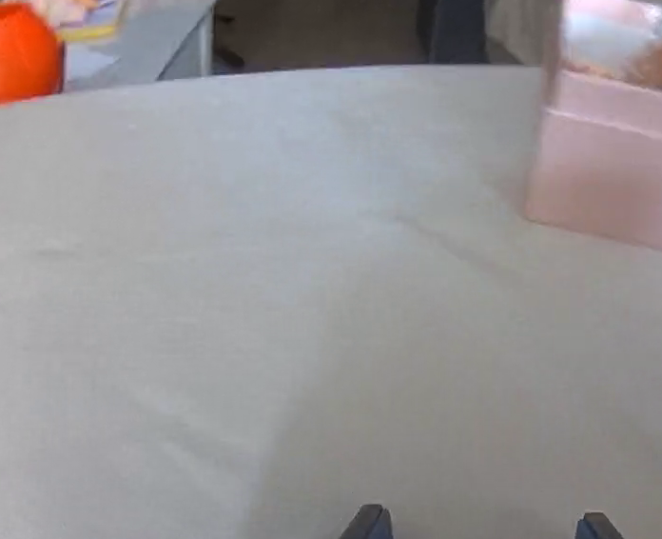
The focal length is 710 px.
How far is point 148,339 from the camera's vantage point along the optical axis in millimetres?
223

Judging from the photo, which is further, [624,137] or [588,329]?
[624,137]

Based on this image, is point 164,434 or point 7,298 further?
point 7,298

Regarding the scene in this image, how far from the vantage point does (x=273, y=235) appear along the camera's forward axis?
273mm

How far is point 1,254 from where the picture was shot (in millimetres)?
263

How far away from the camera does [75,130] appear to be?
0.36 m

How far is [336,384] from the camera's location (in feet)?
0.68

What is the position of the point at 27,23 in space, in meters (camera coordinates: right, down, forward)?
(-0.270, -0.215, 0.554)

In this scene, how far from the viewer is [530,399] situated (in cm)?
20.4

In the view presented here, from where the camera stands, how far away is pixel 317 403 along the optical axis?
0.660 feet

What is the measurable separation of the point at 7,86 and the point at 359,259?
42.8cm

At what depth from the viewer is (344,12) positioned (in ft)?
8.27

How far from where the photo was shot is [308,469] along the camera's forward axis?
0.18m

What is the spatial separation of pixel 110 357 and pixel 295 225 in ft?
0.31

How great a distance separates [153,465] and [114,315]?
68 mm

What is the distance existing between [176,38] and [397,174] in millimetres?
683

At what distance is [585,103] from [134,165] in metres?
0.20

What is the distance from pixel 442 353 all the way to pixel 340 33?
2.22 m

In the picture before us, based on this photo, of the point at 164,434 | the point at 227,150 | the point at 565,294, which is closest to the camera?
the point at 164,434

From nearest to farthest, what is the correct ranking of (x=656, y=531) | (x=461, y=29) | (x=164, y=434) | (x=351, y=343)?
(x=656, y=531)
(x=164, y=434)
(x=351, y=343)
(x=461, y=29)

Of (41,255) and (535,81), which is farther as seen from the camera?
(535,81)

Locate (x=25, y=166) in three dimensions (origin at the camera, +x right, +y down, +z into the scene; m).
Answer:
(-0.152, -0.053, 0.326)

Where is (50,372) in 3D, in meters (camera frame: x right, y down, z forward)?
(-0.089, 0.029, 0.210)
